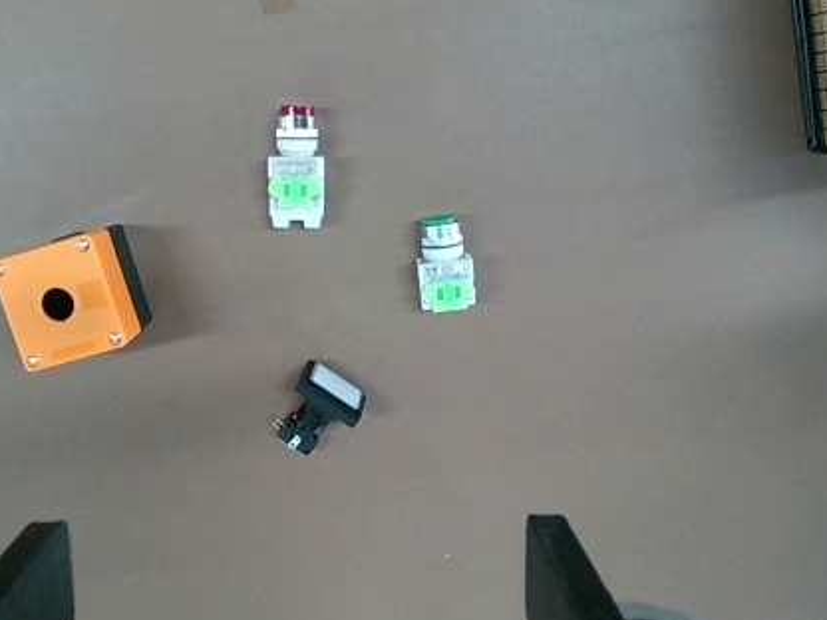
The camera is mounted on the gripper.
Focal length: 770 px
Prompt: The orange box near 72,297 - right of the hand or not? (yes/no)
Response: No.

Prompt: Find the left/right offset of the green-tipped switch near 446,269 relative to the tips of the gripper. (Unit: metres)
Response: Right: 0.073 metres.

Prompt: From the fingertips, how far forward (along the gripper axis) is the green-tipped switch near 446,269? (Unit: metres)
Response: About 0.362 metres.

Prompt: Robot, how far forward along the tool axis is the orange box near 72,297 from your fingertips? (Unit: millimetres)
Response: About 342 millimetres.

